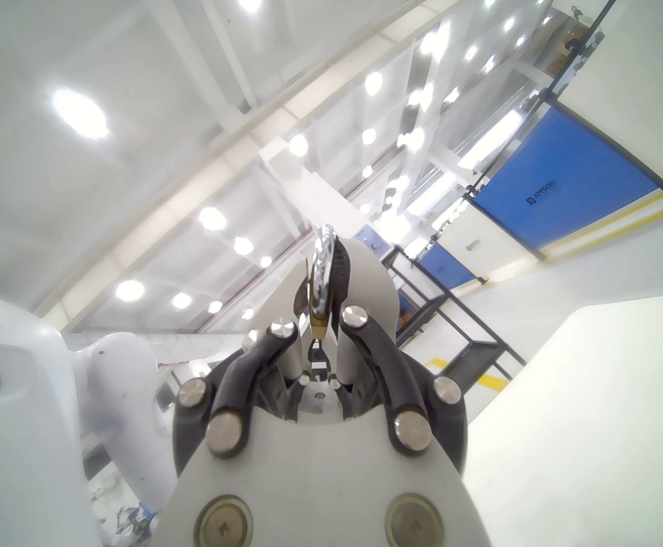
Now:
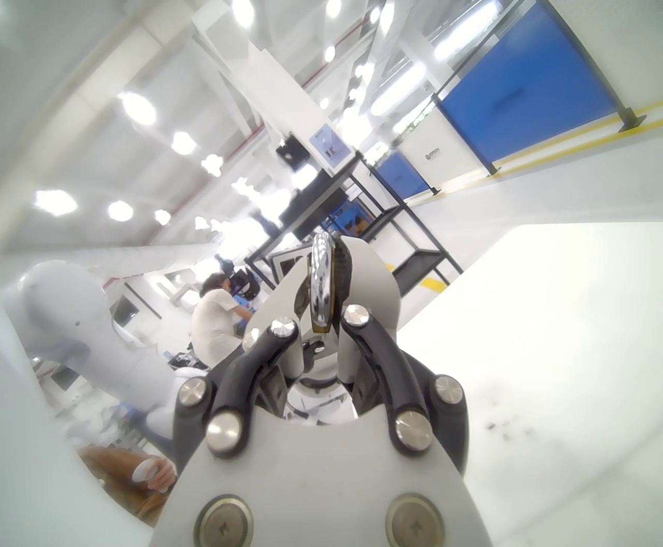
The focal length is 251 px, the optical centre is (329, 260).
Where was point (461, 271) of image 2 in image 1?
[524, 364]
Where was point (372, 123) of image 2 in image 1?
[410, 221]
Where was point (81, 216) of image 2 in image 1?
[147, 303]
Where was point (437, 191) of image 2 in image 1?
[485, 281]
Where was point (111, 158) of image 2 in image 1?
[182, 256]
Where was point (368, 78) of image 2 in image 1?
[402, 187]
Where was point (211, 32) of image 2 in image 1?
[272, 162]
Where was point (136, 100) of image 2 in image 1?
[211, 211]
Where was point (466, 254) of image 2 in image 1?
[527, 344]
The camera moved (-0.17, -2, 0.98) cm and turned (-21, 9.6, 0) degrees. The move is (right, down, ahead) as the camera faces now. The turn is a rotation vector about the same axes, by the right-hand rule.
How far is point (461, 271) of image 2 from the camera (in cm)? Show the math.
In image 1: (524, 364)
Lens distortion: too large to triangulate
Estimated depth ≈ 132.7 cm
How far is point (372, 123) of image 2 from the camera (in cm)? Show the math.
In image 1: (410, 221)
Lens distortion: small
With the camera's turn undone = (410, 221) rotated by (21, -9.6, 0) degrees = (373, 120)
Parallax in y = 120 - 123 = -3 px, too small to triangulate
Estimated depth ≈ 588.8 cm
